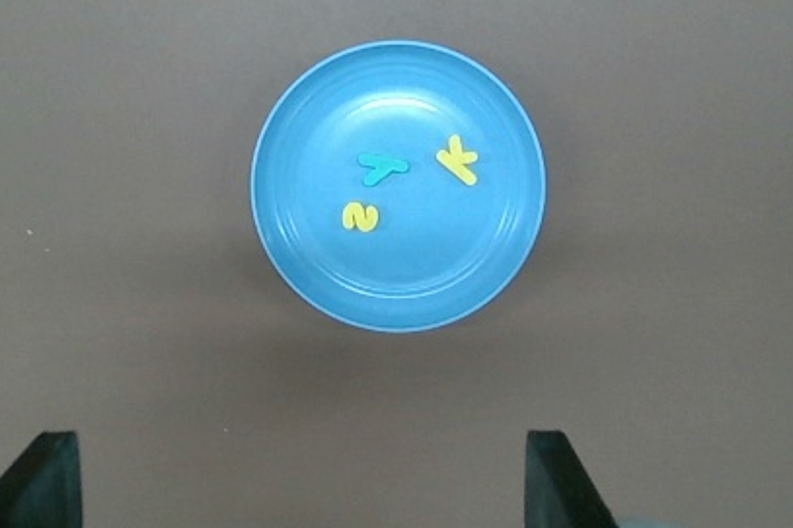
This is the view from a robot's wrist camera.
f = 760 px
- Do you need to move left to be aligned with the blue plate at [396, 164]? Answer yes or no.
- No.
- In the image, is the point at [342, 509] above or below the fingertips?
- Below.
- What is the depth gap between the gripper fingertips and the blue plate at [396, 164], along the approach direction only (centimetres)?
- 36.2 cm.
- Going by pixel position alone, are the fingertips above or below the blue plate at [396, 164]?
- Below.
